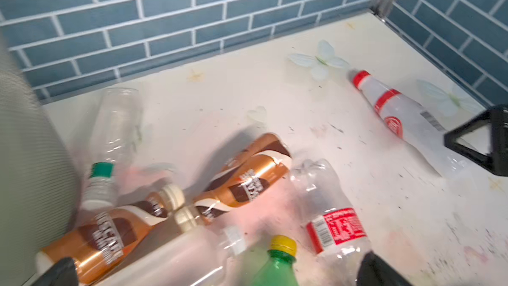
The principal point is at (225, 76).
Operator: Output the position of the brown bottle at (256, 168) relative to the camera: x, y, z in m, axes x right, y forward, z up.
Robot: [0.052, 0.365, -0.079]
